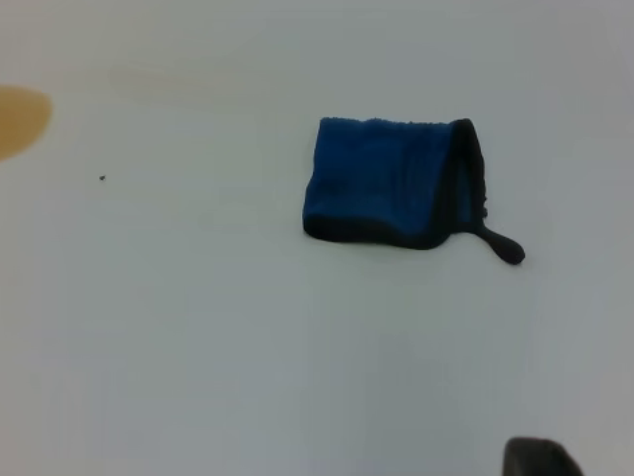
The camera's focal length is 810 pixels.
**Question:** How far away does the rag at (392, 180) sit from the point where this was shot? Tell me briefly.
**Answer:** The estimated depth of the rag at (392, 180) from the camera is 57.9 cm.

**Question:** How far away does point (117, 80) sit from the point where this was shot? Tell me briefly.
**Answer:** The estimated depth of point (117, 80) from the camera is 64.4 cm.

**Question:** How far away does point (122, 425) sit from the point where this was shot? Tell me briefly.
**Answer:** The estimated depth of point (122, 425) from the camera is 48.0 cm.

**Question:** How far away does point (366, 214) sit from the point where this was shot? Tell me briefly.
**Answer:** The estimated depth of point (366, 214) from the camera is 56.2 cm.

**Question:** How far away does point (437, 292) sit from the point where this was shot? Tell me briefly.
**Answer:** The estimated depth of point (437, 292) from the camera is 53.9 cm.

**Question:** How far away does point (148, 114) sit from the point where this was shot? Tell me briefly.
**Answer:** The estimated depth of point (148, 114) from the camera is 62.5 cm.

